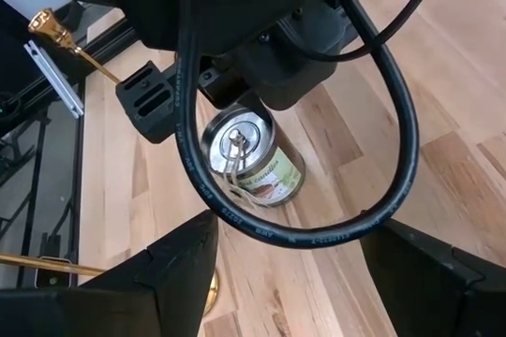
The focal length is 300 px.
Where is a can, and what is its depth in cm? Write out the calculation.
Location: (244, 139)
Edge pixels: (226, 176), (284, 134)
Size in pixels = sqrt((284 - 226)^2 + (176 - 134)^2) = 72 px
Physical size: about 6.5 cm
Distance = focal length * physical size / size in pixels = 300 * 6.5 / 72 = 27.1 cm
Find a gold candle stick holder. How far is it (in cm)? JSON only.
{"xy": [44, 26], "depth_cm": 30.7}
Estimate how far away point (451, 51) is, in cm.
31.4
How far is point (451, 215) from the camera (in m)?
0.255
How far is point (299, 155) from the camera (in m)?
0.326
